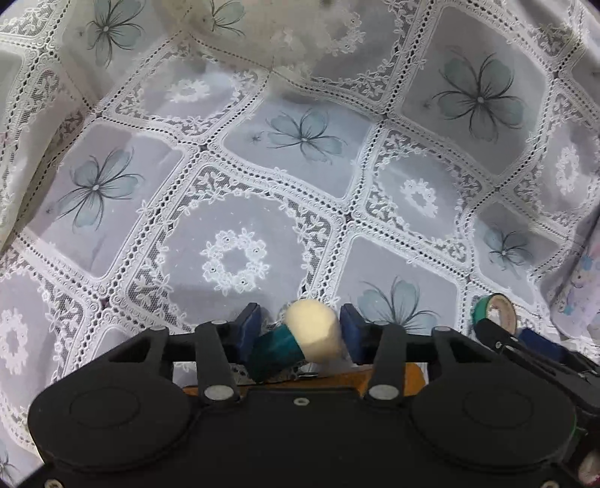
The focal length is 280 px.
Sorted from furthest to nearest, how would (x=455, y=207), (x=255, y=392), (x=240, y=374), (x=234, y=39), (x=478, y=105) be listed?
(x=455, y=207) > (x=234, y=39) > (x=478, y=105) > (x=240, y=374) > (x=255, y=392)

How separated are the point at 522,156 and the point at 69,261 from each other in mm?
343

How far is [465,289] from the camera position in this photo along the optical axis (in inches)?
8.41

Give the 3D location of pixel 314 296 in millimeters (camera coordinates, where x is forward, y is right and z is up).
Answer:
(180, 7, -33)

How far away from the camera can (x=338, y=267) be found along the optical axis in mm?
193

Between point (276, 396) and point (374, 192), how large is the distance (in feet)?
0.65

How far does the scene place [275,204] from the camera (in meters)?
0.20

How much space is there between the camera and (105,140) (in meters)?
0.18

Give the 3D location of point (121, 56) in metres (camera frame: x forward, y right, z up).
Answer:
(0.171, -0.165, 0.171)

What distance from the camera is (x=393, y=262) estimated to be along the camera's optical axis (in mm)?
207

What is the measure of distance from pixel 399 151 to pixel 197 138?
18.0cm

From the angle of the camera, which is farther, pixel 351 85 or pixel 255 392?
pixel 351 85

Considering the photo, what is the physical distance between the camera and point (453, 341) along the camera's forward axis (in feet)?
0.28

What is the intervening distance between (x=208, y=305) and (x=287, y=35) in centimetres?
22.3

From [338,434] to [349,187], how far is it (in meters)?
0.20

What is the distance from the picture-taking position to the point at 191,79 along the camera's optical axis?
0.750 ft

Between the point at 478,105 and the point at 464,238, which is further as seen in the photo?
the point at 464,238

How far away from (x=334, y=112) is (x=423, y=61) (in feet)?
0.33

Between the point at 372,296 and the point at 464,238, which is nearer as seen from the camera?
the point at 372,296

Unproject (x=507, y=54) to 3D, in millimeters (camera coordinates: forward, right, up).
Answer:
(121, 143, 133)

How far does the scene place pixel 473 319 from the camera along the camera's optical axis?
204 millimetres

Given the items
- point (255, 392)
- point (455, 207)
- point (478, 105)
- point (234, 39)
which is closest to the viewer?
point (255, 392)

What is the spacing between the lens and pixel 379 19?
151 mm
